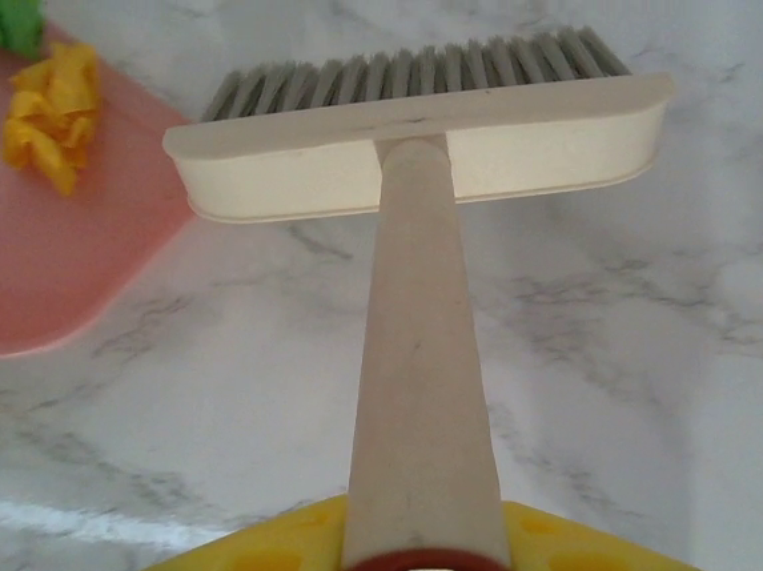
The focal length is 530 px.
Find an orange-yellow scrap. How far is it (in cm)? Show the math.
Location: (53, 113)
Edge pixels: (43, 174), (65, 44)
Size in the image = √((65 − 43)² + (174 − 44)²) = 132 px
Real size ≈ 5.1 cm
Distance from the camera = focal length × real size / size in the image = 530 × 5.1 / 132 = 20.5 cm
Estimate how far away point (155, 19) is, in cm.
22.0
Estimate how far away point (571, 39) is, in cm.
19.6
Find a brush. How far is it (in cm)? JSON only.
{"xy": [420, 133], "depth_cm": 15.0}
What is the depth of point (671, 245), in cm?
26.8
